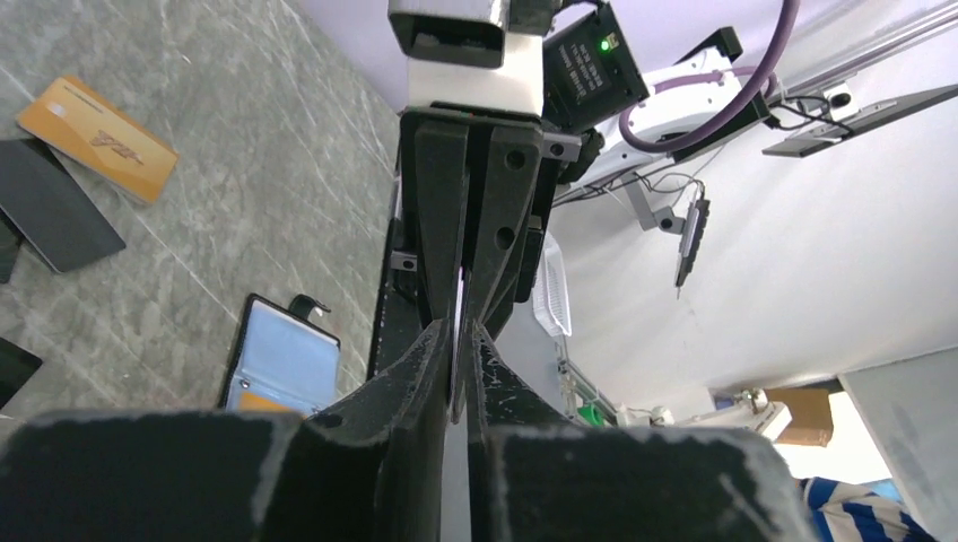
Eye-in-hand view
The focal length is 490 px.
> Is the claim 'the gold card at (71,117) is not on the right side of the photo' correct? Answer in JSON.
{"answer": "yes"}
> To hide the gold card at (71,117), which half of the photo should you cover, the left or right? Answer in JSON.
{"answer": "left"}
